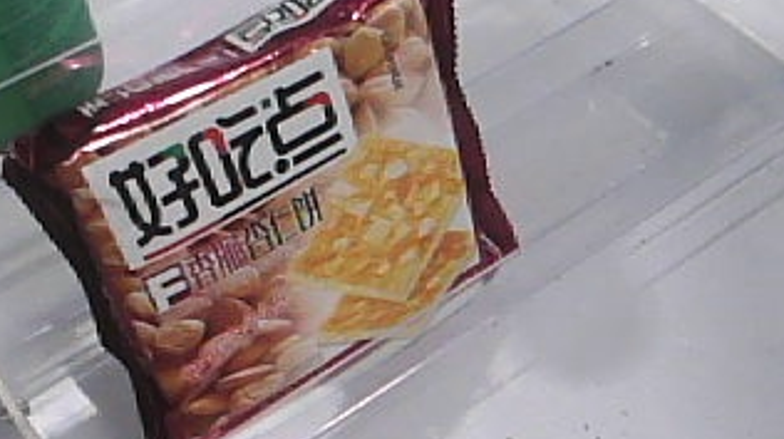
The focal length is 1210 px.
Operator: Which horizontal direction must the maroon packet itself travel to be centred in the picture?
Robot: right
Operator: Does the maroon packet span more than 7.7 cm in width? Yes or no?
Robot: yes
